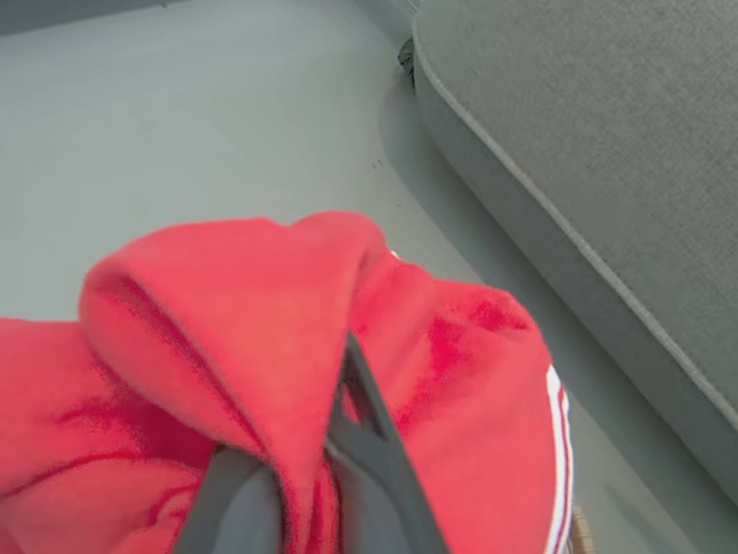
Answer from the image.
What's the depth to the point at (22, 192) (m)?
The depth is 0.463 m.

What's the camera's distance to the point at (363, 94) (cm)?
Roughly 63.7 cm from the viewpoint.

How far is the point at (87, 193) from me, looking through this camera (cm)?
48.0 cm, roughly.

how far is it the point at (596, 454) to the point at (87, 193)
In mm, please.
About 452 mm, straight-line.

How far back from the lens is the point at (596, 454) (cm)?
The depth is 49.8 cm.

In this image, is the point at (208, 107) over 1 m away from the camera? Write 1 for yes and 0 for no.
0

